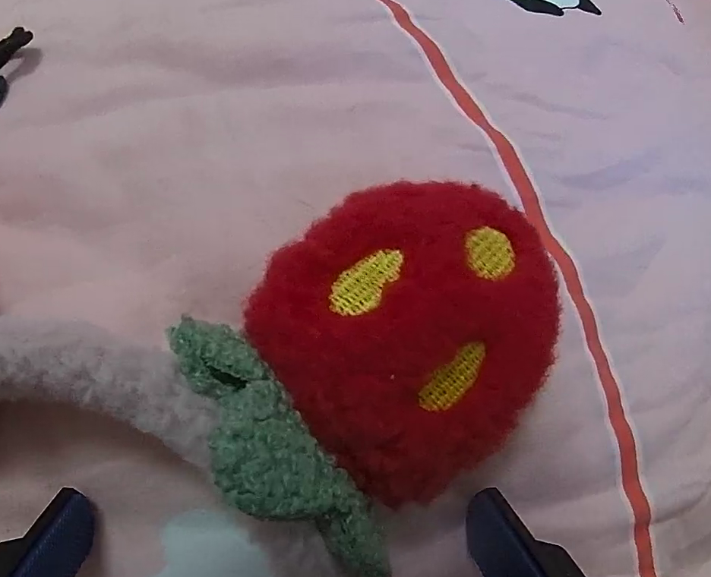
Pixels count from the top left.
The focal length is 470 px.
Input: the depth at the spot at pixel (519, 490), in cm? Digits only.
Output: 9.9
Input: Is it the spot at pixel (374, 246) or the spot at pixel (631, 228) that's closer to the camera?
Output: spot at pixel (374, 246)
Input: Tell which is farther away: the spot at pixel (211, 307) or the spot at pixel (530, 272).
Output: spot at pixel (211, 307)
